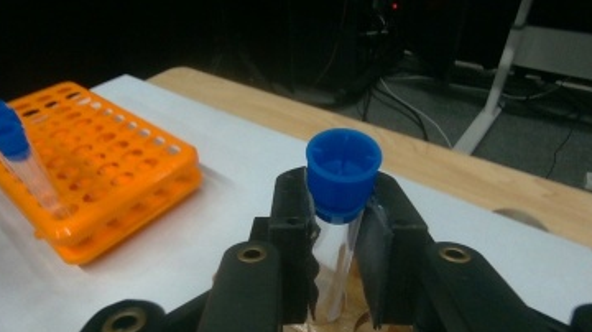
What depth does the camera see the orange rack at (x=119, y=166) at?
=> 289 millimetres
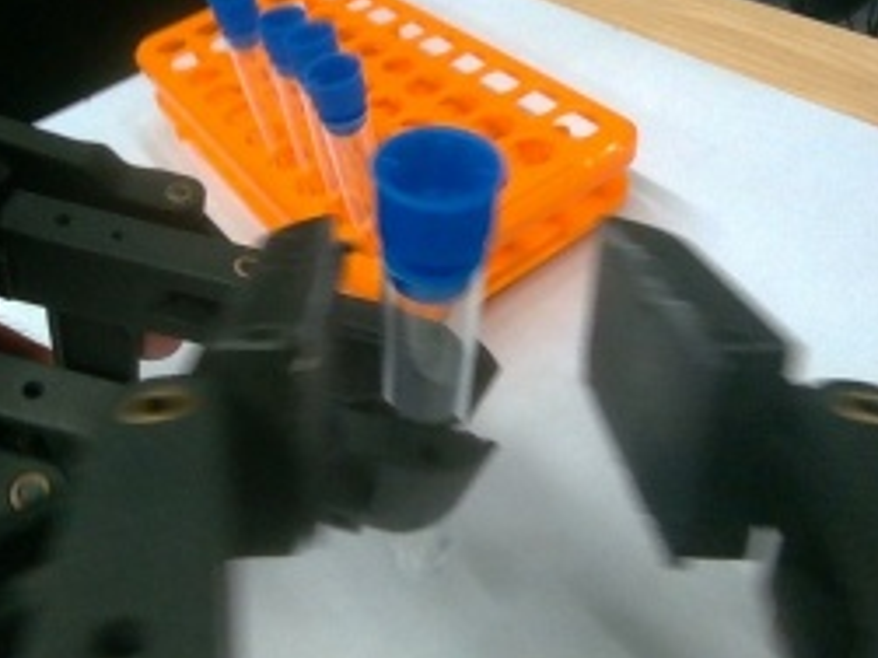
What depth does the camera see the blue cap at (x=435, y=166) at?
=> 94 millimetres
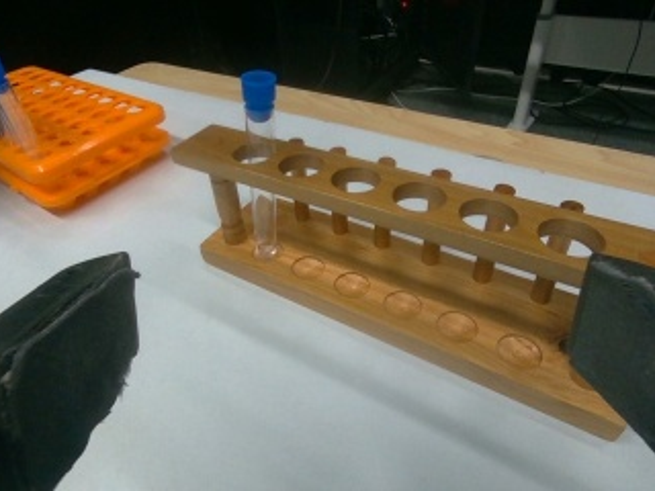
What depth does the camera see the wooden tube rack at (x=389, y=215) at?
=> 185 millimetres
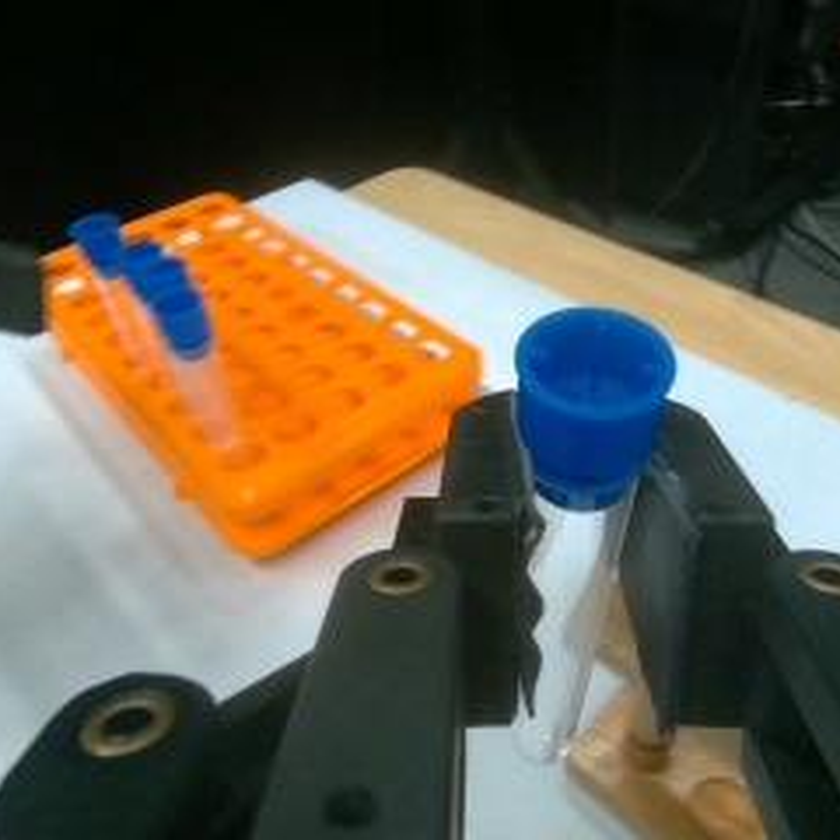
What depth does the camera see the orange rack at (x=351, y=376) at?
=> 317 millimetres
